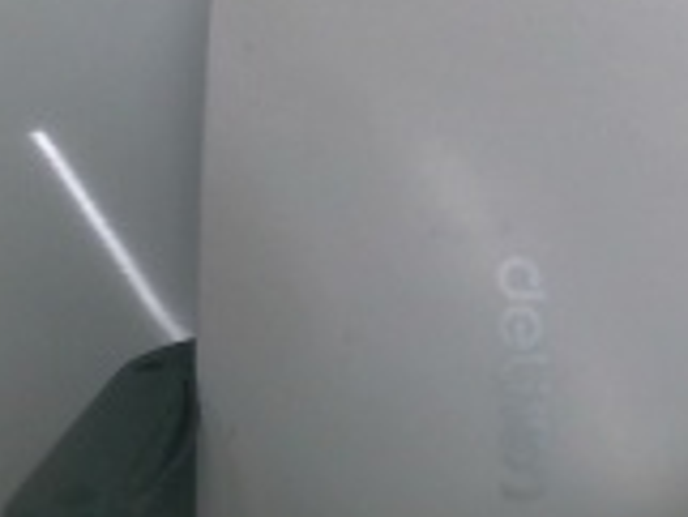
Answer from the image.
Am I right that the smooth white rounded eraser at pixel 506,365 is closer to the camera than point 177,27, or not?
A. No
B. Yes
B
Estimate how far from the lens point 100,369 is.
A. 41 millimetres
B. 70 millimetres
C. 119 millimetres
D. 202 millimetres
C
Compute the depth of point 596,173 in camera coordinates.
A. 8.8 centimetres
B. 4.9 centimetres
A
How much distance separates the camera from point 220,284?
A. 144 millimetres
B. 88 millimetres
B
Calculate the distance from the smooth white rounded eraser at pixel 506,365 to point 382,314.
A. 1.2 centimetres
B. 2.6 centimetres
A
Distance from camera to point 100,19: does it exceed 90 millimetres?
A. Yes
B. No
A
